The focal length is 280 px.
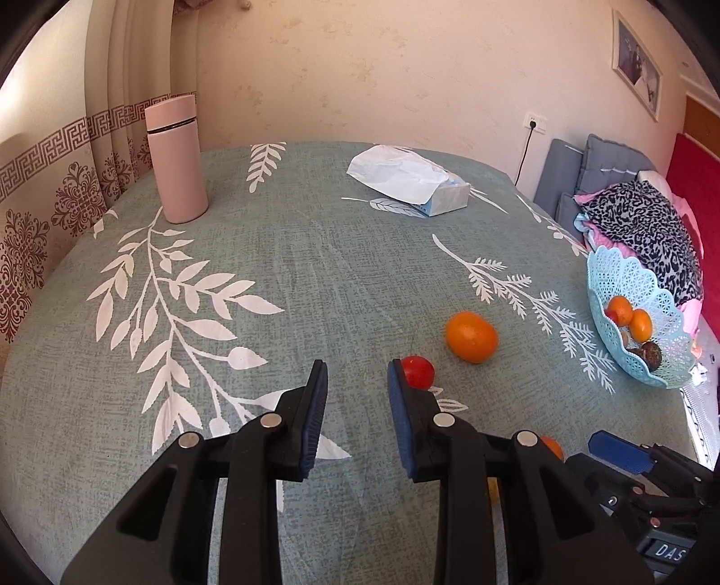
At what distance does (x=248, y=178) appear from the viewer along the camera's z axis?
378 mm

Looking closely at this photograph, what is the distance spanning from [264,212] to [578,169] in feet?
5.56

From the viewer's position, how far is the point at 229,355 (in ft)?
0.59

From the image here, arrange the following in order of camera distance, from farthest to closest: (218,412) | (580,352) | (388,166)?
(388,166) > (580,352) > (218,412)

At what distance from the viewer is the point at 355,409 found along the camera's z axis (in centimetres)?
16.5

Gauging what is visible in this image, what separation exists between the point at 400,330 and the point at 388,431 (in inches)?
3.25

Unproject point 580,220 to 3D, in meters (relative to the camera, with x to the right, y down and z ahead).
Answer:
(1.185, -0.406, 1.075)

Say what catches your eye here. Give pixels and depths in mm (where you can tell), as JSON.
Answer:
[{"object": "orange", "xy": [471, 337], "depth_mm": 186}, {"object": "small red tomato", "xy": [419, 371], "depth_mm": 168}, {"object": "pink flask", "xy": [177, 160], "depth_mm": 244}, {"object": "tissue box", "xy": [412, 180], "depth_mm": 321}, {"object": "basket", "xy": [608, 279]}]

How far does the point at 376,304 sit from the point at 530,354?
0.478ft

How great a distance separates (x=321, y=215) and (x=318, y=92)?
0.82 meters

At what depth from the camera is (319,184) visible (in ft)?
1.25

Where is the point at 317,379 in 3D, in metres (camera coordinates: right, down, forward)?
(-0.015, 0.030, 0.100)

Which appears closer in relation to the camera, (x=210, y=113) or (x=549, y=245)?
(x=549, y=245)

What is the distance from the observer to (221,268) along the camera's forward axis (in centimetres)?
24.0

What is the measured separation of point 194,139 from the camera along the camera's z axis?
250mm

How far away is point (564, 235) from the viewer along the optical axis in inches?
14.87

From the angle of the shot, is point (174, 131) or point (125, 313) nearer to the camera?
point (125, 313)

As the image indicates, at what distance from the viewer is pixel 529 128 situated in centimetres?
102.0
